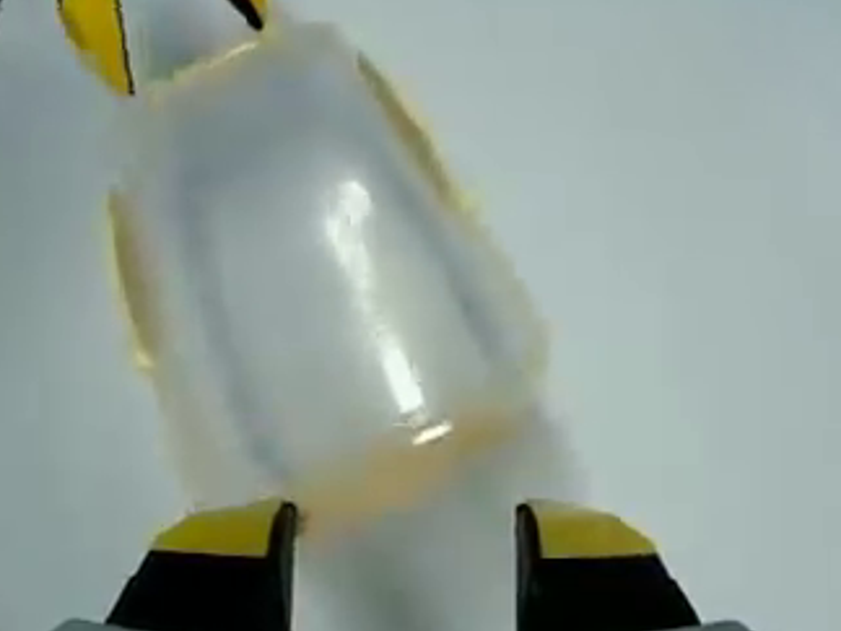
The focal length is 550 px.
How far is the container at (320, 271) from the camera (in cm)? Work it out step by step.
True size ~ 16.9 cm
Edges: (146, 373), (461, 192)
Size in pixels = sqrt((461 - 146)**2 + (373 - 192)**2) = 363 px
Depth = focal length * true size / size in pixels = 550 * 16.9 / 363 = 25.6 cm
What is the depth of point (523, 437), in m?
0.200
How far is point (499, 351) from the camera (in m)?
0.216
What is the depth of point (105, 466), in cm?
22.0
